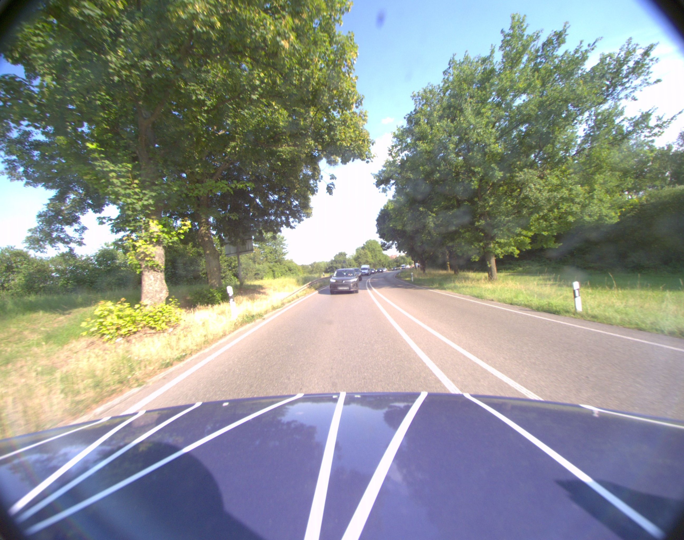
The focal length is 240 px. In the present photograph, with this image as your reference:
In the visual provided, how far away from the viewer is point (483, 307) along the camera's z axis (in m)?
9.33

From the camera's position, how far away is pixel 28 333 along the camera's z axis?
244 inches

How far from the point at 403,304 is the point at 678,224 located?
30.5 meters

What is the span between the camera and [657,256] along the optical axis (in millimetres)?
22727

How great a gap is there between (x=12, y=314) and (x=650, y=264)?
40.8 m

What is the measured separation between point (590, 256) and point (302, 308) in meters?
39.3

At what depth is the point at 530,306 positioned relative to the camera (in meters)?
8.72

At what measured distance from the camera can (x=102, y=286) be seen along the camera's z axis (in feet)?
53.5

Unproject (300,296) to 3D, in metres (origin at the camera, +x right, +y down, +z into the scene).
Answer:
(-2.66, 1.48, 15.06)

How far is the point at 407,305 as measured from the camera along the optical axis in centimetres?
1045

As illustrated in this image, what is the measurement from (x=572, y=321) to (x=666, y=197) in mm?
28770

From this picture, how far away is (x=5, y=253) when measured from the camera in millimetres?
14276

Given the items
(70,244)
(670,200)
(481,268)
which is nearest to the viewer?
(70,244)

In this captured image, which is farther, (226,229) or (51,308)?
(226,229)

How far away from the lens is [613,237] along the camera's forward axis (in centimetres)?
2552

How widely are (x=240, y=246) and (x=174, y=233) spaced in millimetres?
10069

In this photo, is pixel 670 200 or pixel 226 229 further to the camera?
pixel 670 200

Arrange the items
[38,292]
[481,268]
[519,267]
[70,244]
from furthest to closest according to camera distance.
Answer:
[481,268]
[519,267]
[38,292]
[70,244]

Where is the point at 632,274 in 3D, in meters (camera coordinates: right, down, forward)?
(25.09, 0.18, 20.87)

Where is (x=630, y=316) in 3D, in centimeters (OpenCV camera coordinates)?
(787, 119, 659)

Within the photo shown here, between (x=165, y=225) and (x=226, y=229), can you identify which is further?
(x=226, y=229)

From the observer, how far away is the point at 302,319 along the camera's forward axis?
8469 mm

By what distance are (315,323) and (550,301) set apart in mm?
9500
